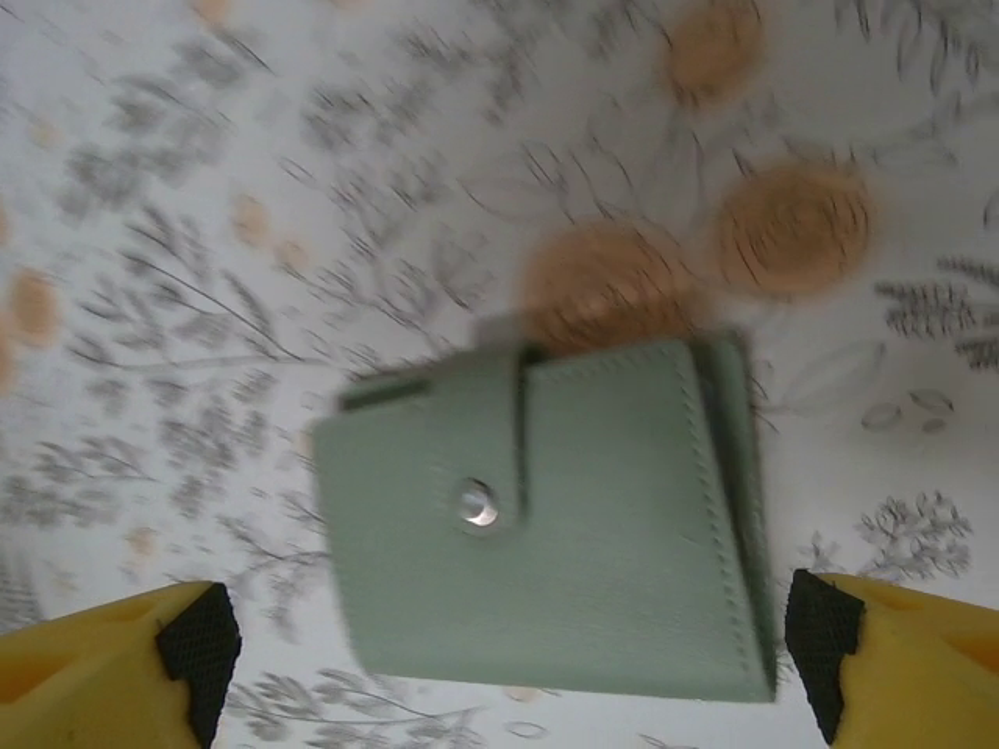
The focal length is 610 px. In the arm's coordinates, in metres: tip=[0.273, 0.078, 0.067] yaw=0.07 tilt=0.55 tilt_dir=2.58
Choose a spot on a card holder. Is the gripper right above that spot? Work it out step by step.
Card holder: at (547, 523)
Where the gripper would land: (590, 522)
Gap right in the picture ~ -0.010 m
Gap up in the picture ~ -0.001 m
Picture right, in the arm's axes = (cos(yaw), sin(yaw)) = (cos(0.07), sin(0.07)) = (0.998, 0.070)
Picture up, in the arm's axes = (-sin(yaw), cos(yaw)) = (-0.070, 0.998)
Move = gap right * picture right + gap up * picture up = -0.010 * (0.998, 0.070) + (-0.001) * (-0.070, 0.998) = (-0.010, -0.002) m
Goal = tip + move = (0.273, 0.078) + (-0.010, -0.002) = (0.263, 0.076) m
Length of the move = sqrt((-0.010)**2 + (-0.002)**2) = 0.010 m
Lined up (within 0.02 m)? 0.010 < 0.02, so yes
